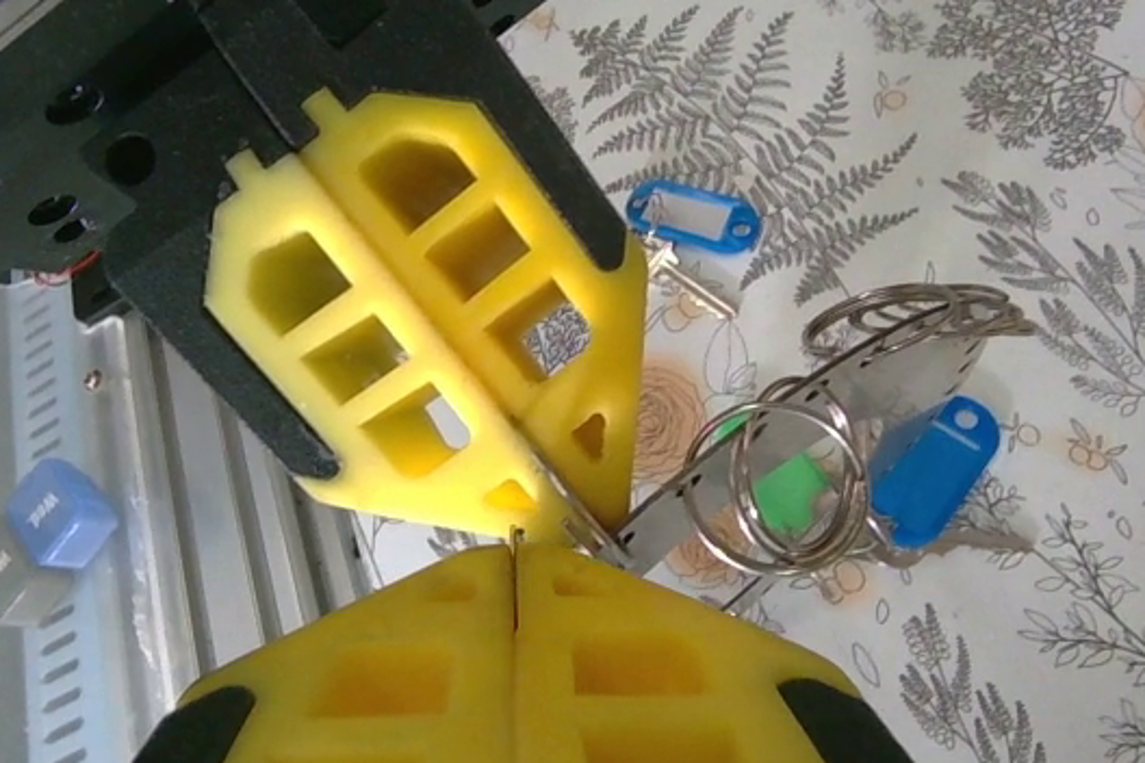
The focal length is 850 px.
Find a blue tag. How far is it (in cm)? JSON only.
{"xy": [658, 196], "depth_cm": 31.0}
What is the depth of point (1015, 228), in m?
0.26
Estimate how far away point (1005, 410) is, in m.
0.24
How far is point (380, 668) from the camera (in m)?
0.07
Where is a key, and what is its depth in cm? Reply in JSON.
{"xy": [697, 293], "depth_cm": 29.1}
